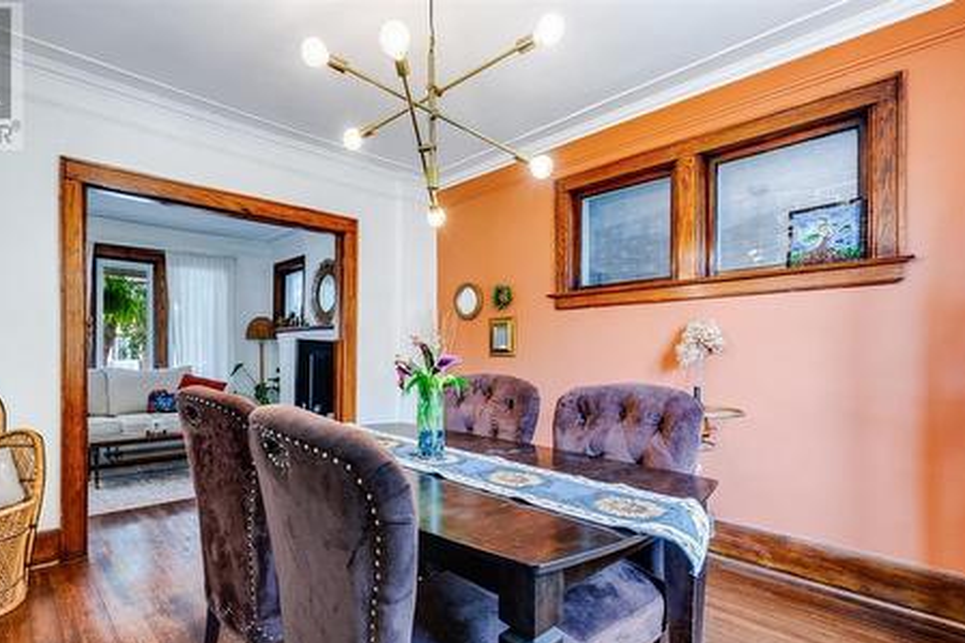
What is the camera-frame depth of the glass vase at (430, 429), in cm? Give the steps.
Edge pixels: (430, 392), (432, 458)
True size across the view ~ 24.0 cm
Apparent size = sqrt((432 - 430)**2 + (458 - 392)**2) = 66 px
Focal length ~ 530 px
Depth = focal length * true size / apparent size = 530 * 24.0 / 66 = 192.7 cm
